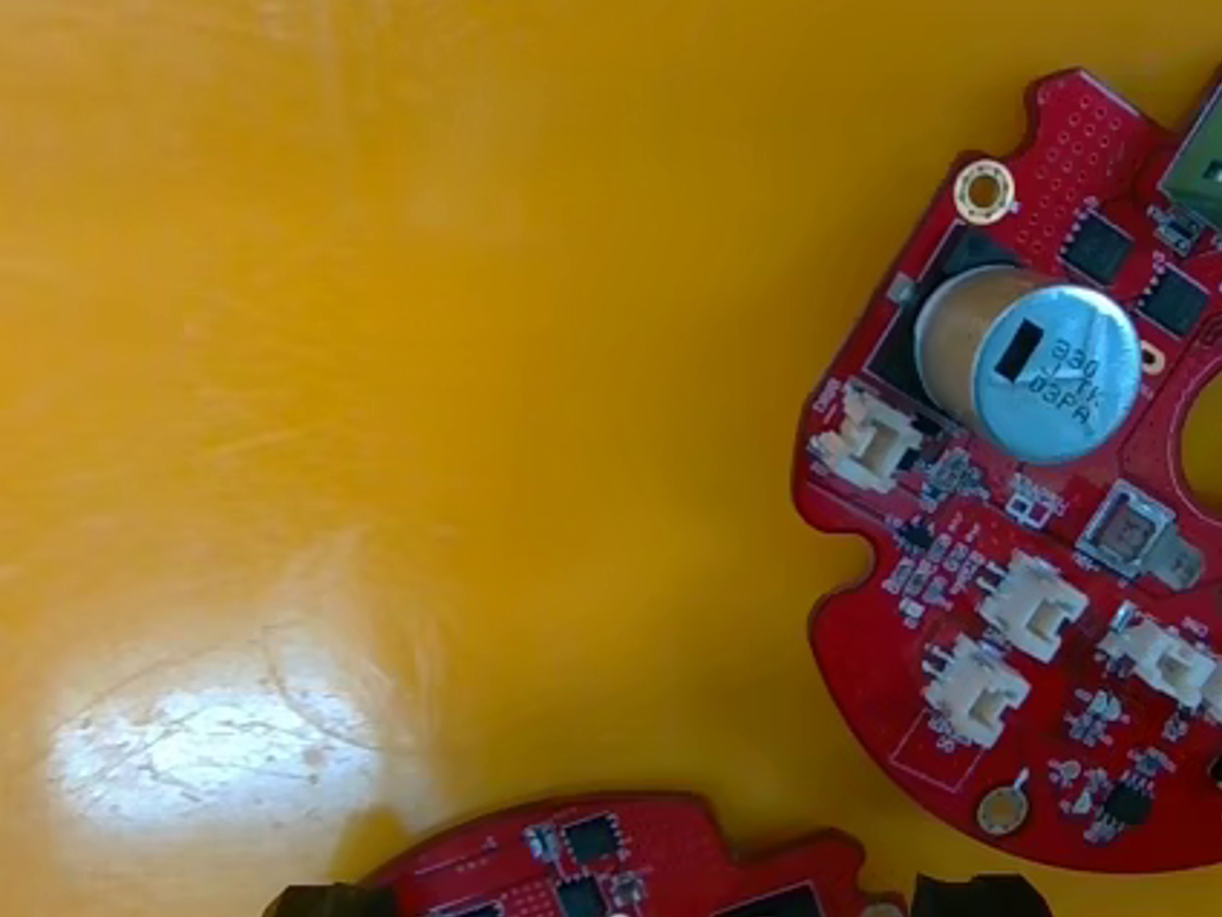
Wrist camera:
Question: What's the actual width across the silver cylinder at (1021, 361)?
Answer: About 0.020 m.

